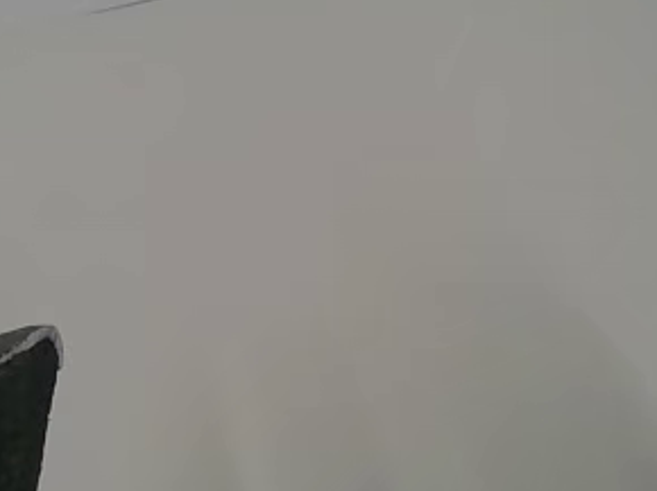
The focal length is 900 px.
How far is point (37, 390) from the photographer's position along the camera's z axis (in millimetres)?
91

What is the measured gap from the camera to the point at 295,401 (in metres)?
0.18

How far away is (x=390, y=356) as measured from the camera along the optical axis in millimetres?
190

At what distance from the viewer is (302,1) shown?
0.975 ft

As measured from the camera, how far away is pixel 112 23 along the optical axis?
301 millimetres

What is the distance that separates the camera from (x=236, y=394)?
186 millimetres

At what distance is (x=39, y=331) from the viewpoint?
0.301ft
